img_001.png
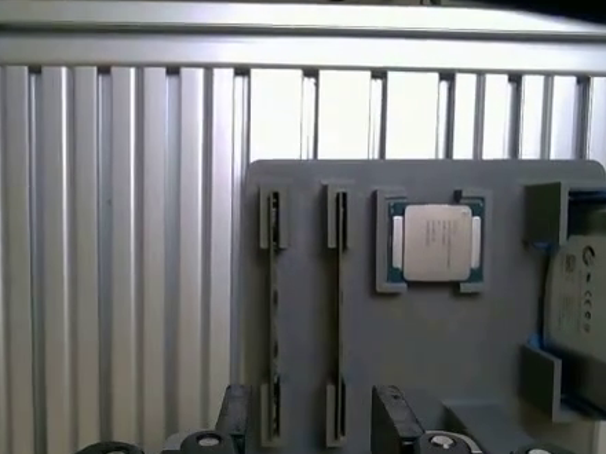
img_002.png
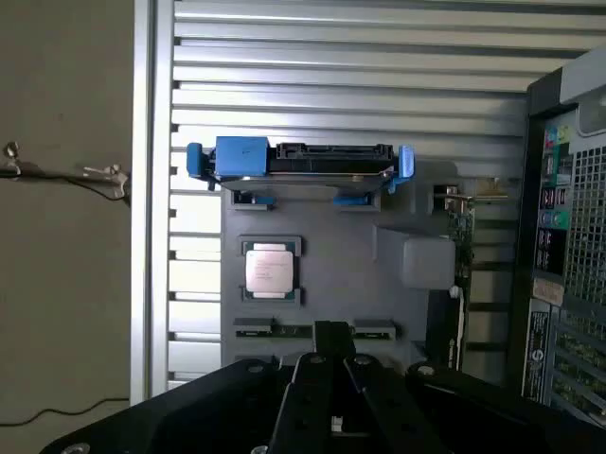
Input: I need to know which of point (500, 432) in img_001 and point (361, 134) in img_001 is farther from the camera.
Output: point (361, 134) in img_001
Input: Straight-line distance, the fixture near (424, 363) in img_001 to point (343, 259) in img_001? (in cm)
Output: 7.8
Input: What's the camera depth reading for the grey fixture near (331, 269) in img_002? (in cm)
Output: 34.5
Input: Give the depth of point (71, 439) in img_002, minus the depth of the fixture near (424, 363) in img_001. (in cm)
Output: -24.4
